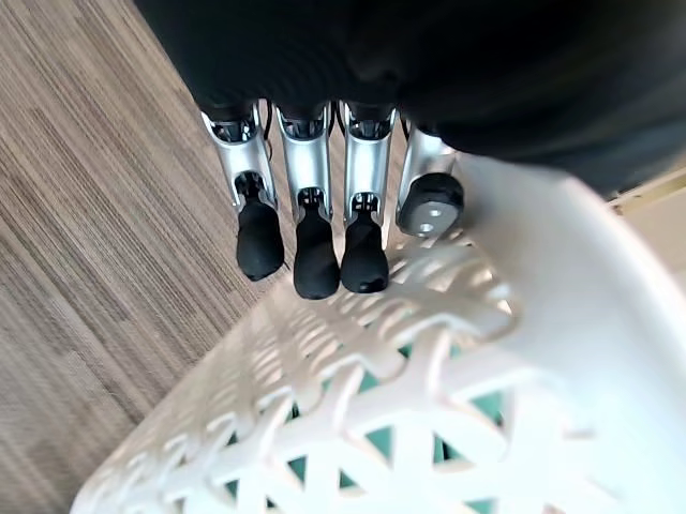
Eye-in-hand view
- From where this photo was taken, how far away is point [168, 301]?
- 71.4 centimetres
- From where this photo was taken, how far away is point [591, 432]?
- 9.4 centimetres
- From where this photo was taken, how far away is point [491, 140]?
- 8.7 centimetres
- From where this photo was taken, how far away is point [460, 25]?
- 6.5 centimetres
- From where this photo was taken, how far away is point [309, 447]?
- 13.2 centimetres
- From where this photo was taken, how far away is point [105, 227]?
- 68.9 centimetres
